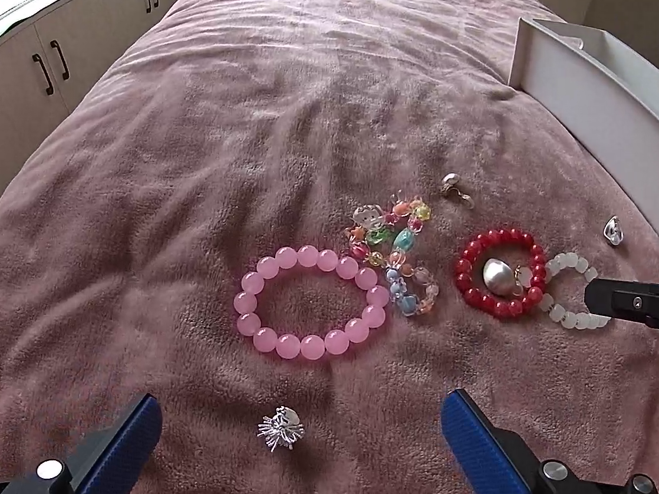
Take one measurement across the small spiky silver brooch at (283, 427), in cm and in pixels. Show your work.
Physical span ≈ 1.9 cm
Endpoints: (266, 443), (298, 416)
Span in pixels = √((298 - 266)² + (443 - 416)²) = 42 px
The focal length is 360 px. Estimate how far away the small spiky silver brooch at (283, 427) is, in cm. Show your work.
Distance = focal length × physical span / span in pixels = 360 × 1.9 / 42 = 16.3 cm
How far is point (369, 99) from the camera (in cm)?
27.6
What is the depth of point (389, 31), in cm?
35.8
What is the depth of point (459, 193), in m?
0.23
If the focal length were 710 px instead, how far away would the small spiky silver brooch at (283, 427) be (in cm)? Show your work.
Distance = focal length × physical span / span in pixels = 710 × 1.9 / 42 = 32.1 cm
